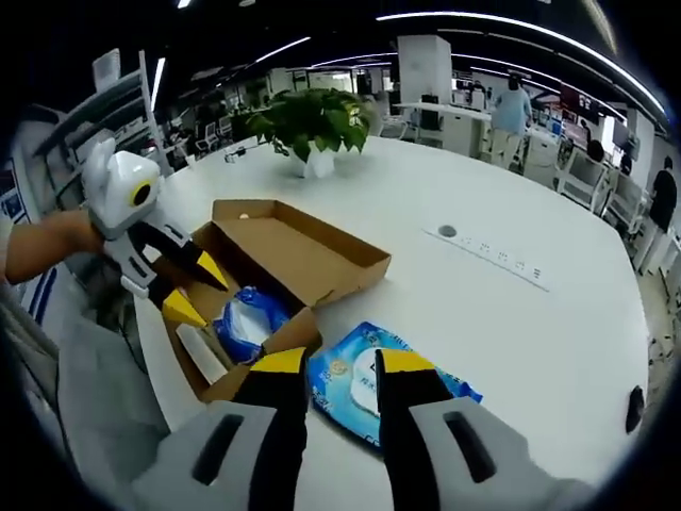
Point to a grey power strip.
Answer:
(492, 256)

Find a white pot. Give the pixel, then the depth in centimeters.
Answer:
(319,163), 65.2 centimeters

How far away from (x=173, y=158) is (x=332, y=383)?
18.599ft

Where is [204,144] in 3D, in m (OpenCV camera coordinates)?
(-3.134, -2.459, 4.010)

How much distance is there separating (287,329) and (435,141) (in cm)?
420.3

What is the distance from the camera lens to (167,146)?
144.04 inches

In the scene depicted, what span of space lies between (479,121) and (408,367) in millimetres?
3434

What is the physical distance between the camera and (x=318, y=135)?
540 mm

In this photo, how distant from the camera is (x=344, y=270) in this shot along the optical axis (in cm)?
32.3

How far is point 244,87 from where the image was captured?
447.4 cm

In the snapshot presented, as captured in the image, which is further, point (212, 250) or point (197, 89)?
point (197, 89)

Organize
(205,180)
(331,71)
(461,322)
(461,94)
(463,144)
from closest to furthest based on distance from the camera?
1. (461,322)
2. (205,180)
3. (463,144)
4. (461,94)
5. (331,71)

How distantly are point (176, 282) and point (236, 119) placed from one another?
2.994 meters

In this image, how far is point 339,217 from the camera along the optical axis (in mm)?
492

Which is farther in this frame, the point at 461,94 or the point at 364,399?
the point at 461,94

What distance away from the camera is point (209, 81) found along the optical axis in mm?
3918

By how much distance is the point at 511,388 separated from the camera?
18.3cm

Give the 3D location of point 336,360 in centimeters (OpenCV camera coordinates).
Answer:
(-0.5, 11.4, 21.6)

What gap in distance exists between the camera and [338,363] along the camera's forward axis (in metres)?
0.215
